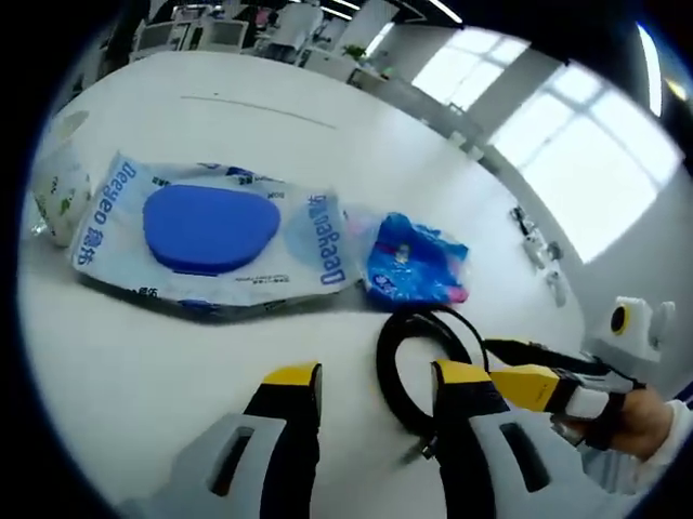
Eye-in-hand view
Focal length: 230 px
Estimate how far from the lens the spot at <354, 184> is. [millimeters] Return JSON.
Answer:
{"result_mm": 263}
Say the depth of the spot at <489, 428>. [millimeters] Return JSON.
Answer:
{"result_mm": 48}
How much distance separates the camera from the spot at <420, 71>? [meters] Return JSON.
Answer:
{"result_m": 2.973}
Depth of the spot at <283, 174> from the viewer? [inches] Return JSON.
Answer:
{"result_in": 8.1}
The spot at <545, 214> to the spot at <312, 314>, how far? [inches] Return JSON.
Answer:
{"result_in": 91.7}
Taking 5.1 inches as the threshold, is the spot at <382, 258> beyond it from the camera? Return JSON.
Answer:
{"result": true}
